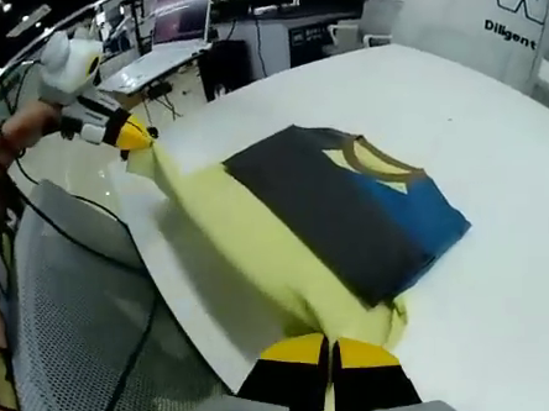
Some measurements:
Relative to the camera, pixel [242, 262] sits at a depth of twenty-seven centimetres.
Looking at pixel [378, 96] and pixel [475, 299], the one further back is pixel [378, 96].
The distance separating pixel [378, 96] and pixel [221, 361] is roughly fifty-eight centimetres.
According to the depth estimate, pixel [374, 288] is twenty-three centimetres from the camera.
